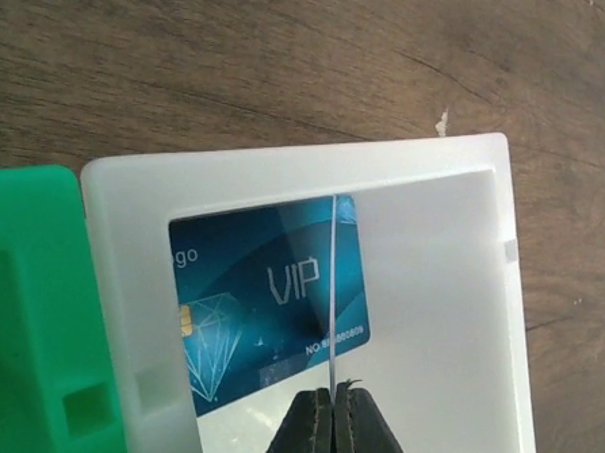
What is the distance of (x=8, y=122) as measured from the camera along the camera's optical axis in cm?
14.2

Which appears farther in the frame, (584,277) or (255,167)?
(584,277)

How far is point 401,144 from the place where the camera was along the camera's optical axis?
12.2 cm

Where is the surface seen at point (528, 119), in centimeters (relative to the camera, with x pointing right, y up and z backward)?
(14.1, 6.7, -32.2)

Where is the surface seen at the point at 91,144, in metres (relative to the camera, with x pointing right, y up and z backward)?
(-0.061, 0.024, -0.156)

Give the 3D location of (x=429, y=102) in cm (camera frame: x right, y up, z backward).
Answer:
(6.3, 6.1, -25.8)

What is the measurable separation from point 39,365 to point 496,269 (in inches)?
4.83

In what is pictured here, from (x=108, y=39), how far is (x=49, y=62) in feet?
0.063

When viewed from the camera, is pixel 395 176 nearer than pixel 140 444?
No

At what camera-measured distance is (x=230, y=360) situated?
0.153 m

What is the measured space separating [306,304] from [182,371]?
0.089 metres

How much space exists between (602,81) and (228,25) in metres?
0.341

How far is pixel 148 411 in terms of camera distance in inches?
3.18

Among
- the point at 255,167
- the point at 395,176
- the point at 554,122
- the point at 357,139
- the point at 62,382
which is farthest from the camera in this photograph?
the point at 554,122

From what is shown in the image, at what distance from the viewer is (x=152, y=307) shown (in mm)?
82

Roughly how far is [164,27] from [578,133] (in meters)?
0.313

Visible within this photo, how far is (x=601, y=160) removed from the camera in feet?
1.298

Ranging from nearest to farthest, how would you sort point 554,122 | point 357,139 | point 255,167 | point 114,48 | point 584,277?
point 255,167
point 114,48
point 357,139
point 554,122
point 584,277

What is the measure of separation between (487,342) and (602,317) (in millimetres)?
293

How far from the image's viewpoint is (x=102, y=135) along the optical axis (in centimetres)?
15.8

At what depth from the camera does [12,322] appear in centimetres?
7.6

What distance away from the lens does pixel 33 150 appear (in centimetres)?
14.6

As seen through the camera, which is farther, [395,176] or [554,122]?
[554,122]
